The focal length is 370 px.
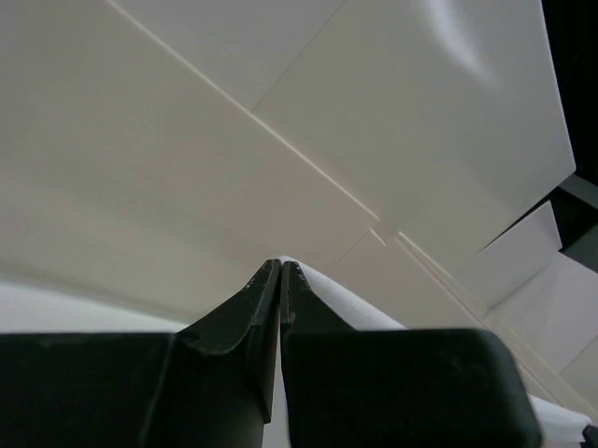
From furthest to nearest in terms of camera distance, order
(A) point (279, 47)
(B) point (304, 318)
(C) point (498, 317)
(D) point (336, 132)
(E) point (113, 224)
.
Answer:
(C) point (498, 317) > (D) point (336, 132) > (E) point (113, 224) > (A) point (279, 47) > (B) point (304, 318)

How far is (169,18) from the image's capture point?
570 mm

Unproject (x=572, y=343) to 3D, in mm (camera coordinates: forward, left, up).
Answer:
(1800, -1400, -569)

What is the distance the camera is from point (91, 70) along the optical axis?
0.563 meters

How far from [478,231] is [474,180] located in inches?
12.23

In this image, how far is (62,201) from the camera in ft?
2.184

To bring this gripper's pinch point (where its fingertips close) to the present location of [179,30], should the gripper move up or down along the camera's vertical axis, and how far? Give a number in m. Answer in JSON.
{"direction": "up", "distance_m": 0.340}

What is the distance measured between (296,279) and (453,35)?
917 millimetres

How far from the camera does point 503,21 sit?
86.6 cm

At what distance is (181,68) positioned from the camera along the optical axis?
0.620 metres

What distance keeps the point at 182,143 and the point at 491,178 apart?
1.047 meters

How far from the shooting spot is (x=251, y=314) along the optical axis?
0.091 meters

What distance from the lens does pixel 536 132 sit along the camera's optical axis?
46.88 inches

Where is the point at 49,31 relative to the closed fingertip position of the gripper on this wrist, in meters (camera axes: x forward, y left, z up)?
(0.365, 0.342, 0.299)

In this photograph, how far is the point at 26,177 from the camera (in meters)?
0.616

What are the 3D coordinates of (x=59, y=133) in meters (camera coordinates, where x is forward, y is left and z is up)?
(0.597, 0.385, 0.158)

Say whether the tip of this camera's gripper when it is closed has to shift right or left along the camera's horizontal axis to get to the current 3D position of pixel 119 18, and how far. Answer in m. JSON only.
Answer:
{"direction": "left", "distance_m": 0.255}

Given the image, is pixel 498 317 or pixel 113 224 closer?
pixel 113 224

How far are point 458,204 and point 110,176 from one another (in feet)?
3.524

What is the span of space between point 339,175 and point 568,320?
170.0 centimetres

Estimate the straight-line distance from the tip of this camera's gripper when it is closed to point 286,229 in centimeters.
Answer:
80.5

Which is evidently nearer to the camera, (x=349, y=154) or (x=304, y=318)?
(x=304, y=318)

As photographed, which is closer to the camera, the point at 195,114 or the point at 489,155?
the point at 195,114

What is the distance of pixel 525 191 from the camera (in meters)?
1.401

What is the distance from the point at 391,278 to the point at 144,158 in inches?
26.97

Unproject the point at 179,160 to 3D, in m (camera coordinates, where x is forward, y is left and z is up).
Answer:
(0.716, 0.221, 0.136)

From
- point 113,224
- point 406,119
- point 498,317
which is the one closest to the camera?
point 113,224
